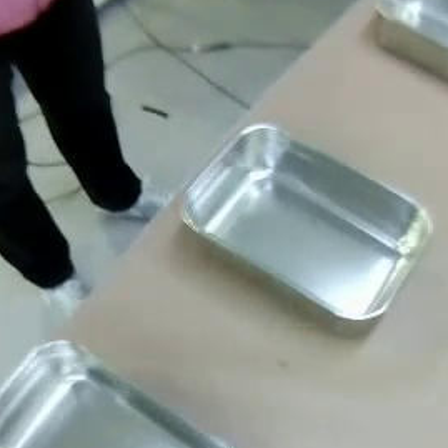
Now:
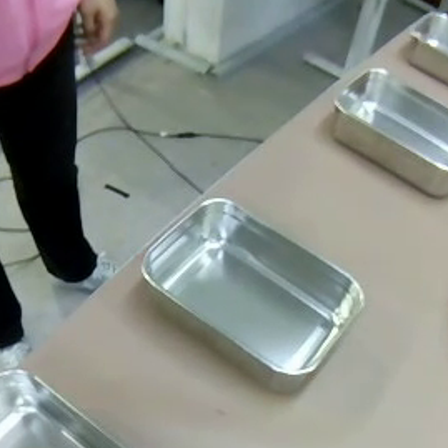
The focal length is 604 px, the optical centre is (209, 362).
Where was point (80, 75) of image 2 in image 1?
[102, 1]
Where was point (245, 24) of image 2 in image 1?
out of view
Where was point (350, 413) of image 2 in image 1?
[423, 353]
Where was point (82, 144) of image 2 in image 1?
[111, 69]
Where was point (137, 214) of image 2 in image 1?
[179, 132]
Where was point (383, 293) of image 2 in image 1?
out of view
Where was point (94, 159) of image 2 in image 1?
[126, 82]
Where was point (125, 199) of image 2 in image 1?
[165, 118]
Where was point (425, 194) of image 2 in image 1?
out of view
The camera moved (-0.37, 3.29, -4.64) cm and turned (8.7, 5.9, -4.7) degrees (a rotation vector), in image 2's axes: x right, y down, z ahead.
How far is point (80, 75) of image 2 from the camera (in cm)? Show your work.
Match in image 1: (102, 1)
Lens distortion: too large to triangulate
Depth by eye ~ 208.4 cm
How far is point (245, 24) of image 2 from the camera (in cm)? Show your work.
Match in image 1: out of view, so can't triangulate
Depth by eye ~ 207.7 cm
